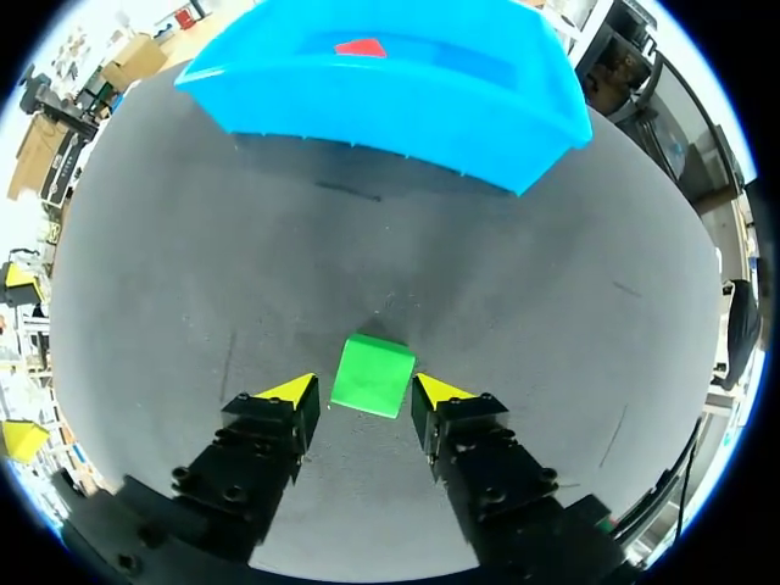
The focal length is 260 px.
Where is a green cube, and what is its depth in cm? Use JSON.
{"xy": [374, 366], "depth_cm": 9.8}
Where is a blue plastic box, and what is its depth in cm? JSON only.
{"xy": [472, 94], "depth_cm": 7.4}
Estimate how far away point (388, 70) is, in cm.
7.4
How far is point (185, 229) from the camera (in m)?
0.14
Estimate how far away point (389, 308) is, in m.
0.13
